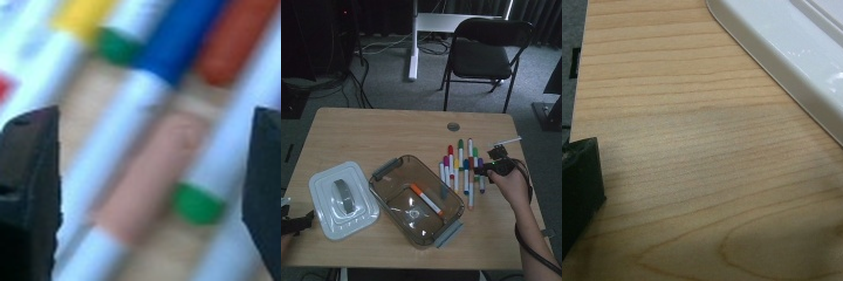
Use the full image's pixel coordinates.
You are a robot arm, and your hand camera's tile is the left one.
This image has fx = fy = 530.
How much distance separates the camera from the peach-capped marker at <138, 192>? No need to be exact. 167 millimetres
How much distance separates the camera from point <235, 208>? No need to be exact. 167 millimetres
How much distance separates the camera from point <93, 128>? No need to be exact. 189 millimetres
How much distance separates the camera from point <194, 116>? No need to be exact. 187 millimetres
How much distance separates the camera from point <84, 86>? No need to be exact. 194 millimetres
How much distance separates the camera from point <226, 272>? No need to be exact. 160 millimetres
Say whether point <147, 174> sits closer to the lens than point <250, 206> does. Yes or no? no
